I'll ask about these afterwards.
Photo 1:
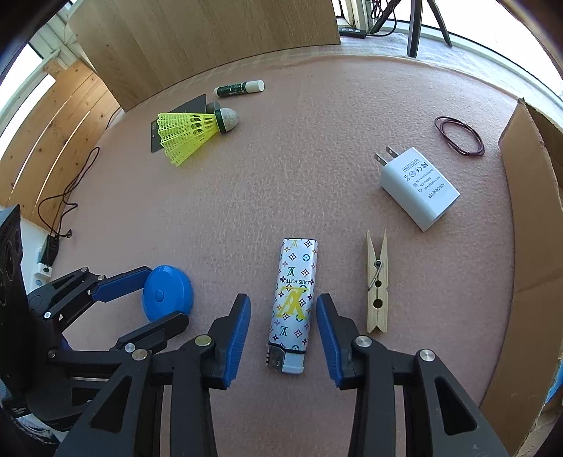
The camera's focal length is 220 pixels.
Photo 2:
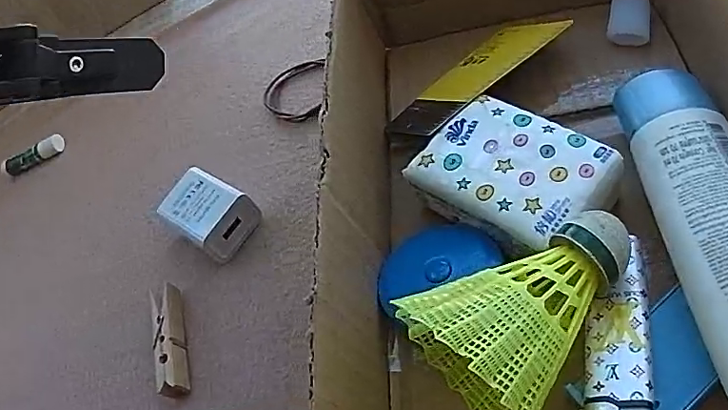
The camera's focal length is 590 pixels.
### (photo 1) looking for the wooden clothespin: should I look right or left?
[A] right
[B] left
A

